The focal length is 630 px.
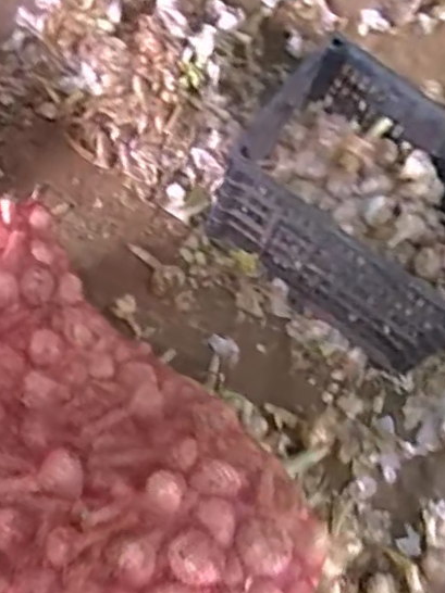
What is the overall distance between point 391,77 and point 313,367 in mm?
474

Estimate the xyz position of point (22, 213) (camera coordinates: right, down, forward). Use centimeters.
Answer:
(-28.4, -11.3, 89.7)

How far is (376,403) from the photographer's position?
1.05 metres

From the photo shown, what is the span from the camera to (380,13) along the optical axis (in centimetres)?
129.7

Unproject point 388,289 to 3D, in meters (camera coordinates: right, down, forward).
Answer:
(0.244, -0.004, 0.967)

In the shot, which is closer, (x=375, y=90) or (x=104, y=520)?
(x=104, y=520)

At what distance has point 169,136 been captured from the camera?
3.687ft

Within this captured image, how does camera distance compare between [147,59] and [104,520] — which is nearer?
[104,520]

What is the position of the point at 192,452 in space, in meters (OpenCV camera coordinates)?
(-0.034, 0.177, 0.686)

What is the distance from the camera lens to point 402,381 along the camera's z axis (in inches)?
42.60

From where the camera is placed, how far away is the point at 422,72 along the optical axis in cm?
131.0

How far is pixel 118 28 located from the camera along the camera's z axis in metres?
1.13

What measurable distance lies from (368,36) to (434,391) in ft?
2.31

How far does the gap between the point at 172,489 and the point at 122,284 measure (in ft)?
1.78

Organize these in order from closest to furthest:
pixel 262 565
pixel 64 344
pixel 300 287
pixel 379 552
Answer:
1. pixel 262 565
2. pixel 64 344
3. pixel 379 552
4. pixel 300 287

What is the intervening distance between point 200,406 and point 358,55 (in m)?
0.68

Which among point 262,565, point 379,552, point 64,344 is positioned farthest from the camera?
point 379,552

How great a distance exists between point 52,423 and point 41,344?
13.4 cm

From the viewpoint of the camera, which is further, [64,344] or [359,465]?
[359,465]

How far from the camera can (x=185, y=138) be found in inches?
44.25

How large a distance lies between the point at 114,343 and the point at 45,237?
19.0 centimetres

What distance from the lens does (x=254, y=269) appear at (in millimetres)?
1108

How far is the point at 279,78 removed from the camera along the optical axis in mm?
1265
